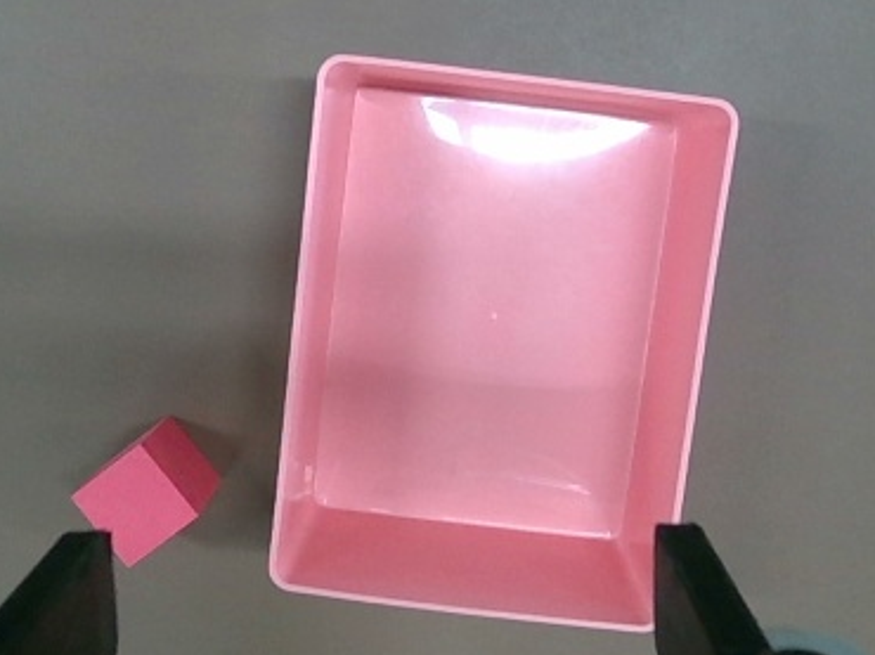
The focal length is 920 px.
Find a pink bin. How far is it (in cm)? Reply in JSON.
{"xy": [511, 230], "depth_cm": 62.2}
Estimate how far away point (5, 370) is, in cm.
64.3
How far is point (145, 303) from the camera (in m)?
0.636
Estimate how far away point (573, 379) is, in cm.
63.2
